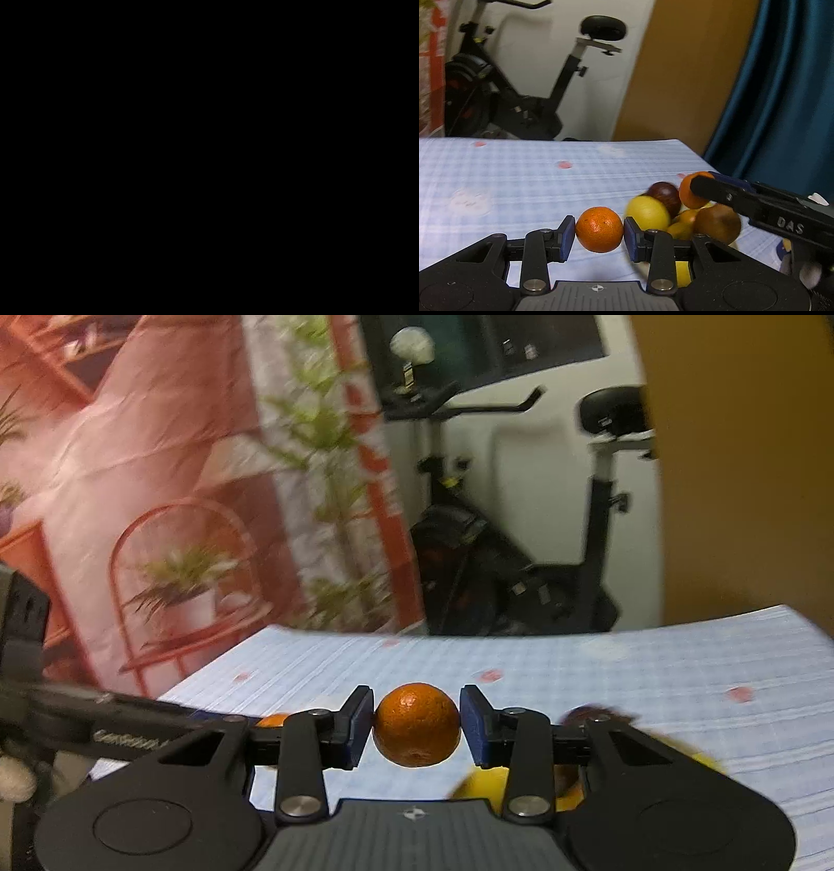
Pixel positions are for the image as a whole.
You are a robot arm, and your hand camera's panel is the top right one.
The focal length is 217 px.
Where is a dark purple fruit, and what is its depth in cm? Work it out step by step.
Location: (664, 194)
Edges: (652, 184), (680, 208)
Size in pixels = sqrt((680 - 652)^2 + (208 - 184)^2) = 37 px
Real size ≈ 5.4 cm
Depth = focal length * real size / size in pixels = 217 * 5.4 / 37 = 31.7 cm
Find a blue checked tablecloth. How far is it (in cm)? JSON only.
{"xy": [515, 182], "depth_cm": 32.2}
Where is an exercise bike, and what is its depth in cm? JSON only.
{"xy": [509, 96], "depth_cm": 76.1}
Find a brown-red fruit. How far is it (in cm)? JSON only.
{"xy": [717, 223], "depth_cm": 22.2}
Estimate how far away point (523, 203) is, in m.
0.29
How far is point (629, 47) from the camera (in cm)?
107.4
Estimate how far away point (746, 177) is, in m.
0.55
